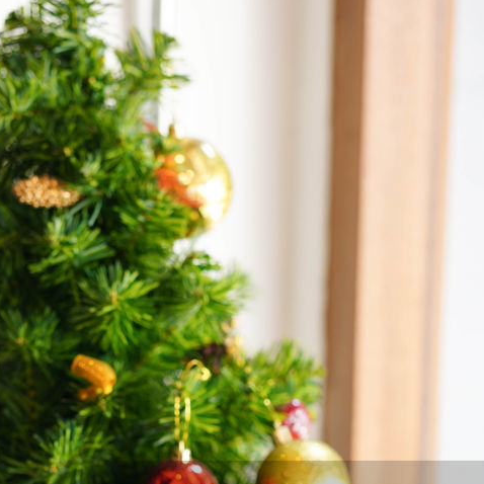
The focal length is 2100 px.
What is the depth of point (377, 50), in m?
1.712
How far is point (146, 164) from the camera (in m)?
1.226
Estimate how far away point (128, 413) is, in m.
1.238
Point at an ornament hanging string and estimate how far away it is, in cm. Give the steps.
Pixel: (186, 405)
Edges: (178, 458), (194, 360)
Size in the image = √((194 - 178)² + (458 - 360)²) = 99 px
Real size ≈ 5.7 cm
Distance = focal length · real size / size in the image = 2100 · 5.7 / 99 = 120.9 cm
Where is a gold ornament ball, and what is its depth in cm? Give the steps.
Pixel: (197, 180)
Edges: (179, 141), (219, 220)
Size in the image = √((219 - 179)² + (220 - 141)²) = 89 px
Real size ≈ 5.4 cm
Distance = focal length · real size / size in the image = 2100 · 5.4 / 89 = 127.4 cm
